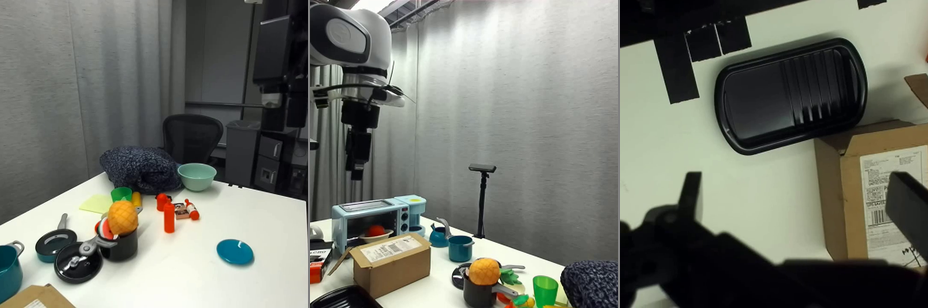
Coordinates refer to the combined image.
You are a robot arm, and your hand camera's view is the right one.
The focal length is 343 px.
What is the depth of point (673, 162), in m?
0.595
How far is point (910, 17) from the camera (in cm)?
58.3
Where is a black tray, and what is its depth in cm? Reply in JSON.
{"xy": [790, 95], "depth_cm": 57.9}
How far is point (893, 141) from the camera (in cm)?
50.9
